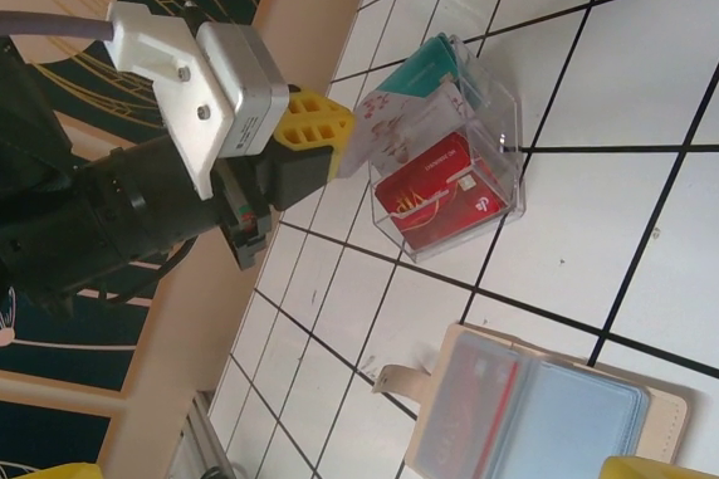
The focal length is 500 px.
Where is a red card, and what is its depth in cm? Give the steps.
Location: (441, 181)
Edge pixels: (416, 159), (459, 231)
Apparent size = sqrt((459 - 416)^2 + (231 - 159)^2) = 84 px
Physical size ≈ 5.9 cm
Distance from the camera = focal length * physical size / apparent size = 500 * 5.9 / 84 = 35.1 cm
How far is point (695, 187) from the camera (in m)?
0.234
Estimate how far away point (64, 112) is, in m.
0.618
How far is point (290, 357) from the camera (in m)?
0.543
